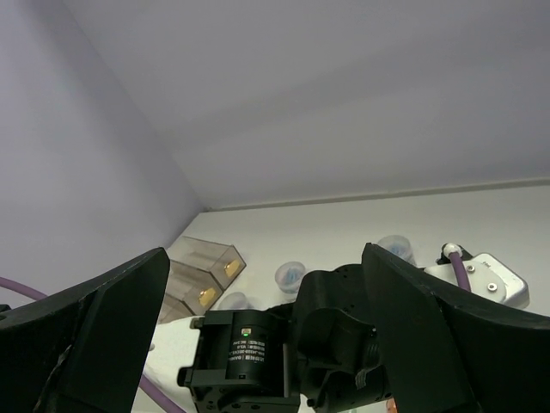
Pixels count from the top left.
Operator: For the log: distance between pixel (463, 157) and pixel (177, 138) in millimetres? Number only.
Robot: 740
Operator: Could you check which is nearer to the camera, pixel (177, 290) or pixel (177, 138)?
Robot: pixel (177, 290)
Operator: Tell me the distance from the viewpoint to pixel (463, 157). Give it in millimetres. Number only.
Robot: 650
Operator: Please compare pixel (265, 152) and pixel (467, 79) and say which is nearer to the camera.
Robot: pixel (467, 79)
